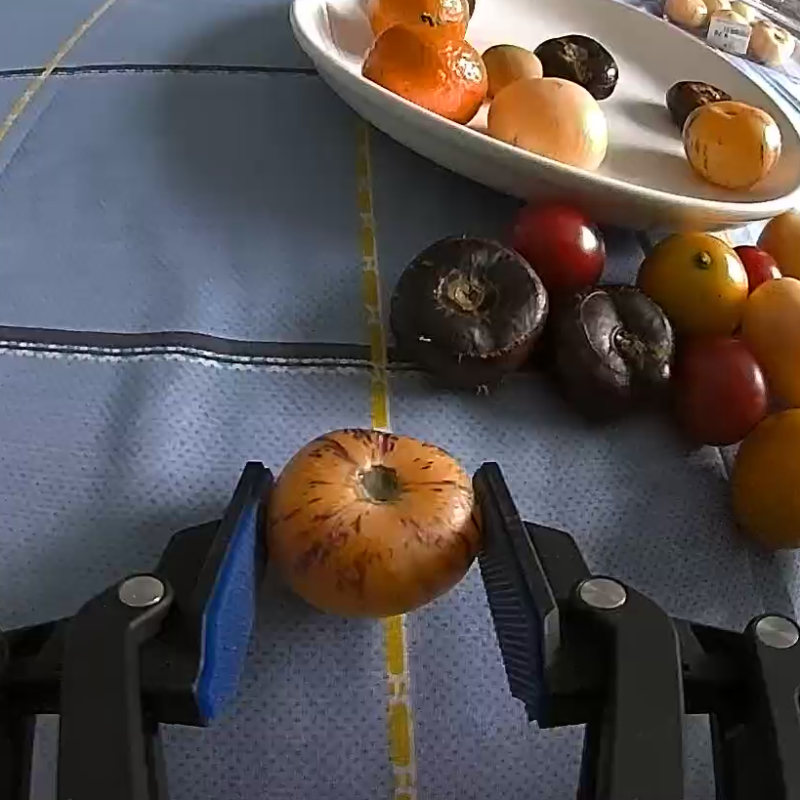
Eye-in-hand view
(1) Would a 2 cm slot accommodate the dark fruit located at (471,307) widthwise? Write 1 for yes and 0 for no.
Solution: 0
(2) Estimate how far from the lens the white bowl is. No need to be exact.
Solution: 31 cm
(3) Measure how far the white bowl located at (661,55) and the dark fruit located at (471,307) are from each other. No need to be exact.
Solution: 27 cm
